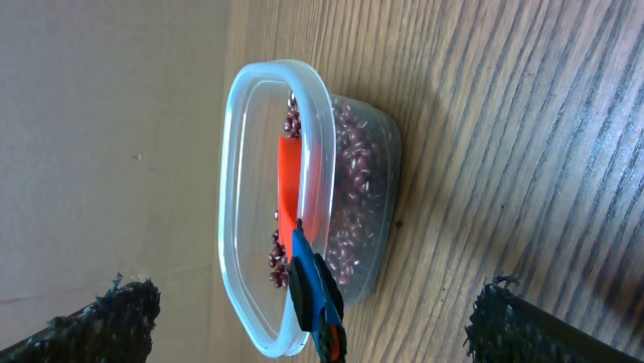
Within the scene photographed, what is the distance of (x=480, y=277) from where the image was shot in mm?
151

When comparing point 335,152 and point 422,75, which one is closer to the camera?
point 335,152

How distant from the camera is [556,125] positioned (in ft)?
0.406

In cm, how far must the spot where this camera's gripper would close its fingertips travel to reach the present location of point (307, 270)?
1.1

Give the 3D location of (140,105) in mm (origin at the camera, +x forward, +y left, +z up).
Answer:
(434, 239, 100)

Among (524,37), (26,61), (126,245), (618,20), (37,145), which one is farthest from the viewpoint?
(126,245)

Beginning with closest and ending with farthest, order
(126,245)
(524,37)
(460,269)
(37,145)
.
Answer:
(524,37) < (460,269) < (37,145) < (126,245)

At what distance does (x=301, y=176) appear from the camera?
0.450ft

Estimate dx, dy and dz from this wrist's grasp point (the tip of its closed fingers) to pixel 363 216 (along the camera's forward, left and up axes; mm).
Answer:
(81, -24, 16)

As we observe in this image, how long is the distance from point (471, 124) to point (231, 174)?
15.5 centimetres

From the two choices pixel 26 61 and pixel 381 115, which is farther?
pixel 26 61

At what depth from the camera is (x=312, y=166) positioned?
134 mm

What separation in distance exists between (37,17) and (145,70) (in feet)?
0.367

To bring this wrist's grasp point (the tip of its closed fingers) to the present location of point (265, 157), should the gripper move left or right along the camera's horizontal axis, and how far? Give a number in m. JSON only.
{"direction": "left", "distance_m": 0.039}

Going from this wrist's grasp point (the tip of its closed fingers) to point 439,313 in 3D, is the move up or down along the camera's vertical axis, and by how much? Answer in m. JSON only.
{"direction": "down", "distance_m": 0.035}

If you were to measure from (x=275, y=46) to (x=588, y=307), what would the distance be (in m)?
0.308

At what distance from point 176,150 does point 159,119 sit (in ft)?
0.162

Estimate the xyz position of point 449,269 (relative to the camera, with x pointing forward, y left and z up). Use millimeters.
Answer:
(165, -66, -45)

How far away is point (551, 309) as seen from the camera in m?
0.127

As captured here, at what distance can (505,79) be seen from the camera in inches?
5.47

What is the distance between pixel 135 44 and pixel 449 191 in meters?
0.425

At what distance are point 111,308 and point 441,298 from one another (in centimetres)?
15.0

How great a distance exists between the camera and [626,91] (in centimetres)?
10.7

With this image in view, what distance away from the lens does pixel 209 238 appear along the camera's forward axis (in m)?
0.543

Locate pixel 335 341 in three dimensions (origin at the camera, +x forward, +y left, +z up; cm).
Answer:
(8.5, -0.4, -4.2)

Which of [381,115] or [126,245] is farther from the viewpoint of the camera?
[126,245]

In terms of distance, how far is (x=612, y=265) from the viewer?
111 mm
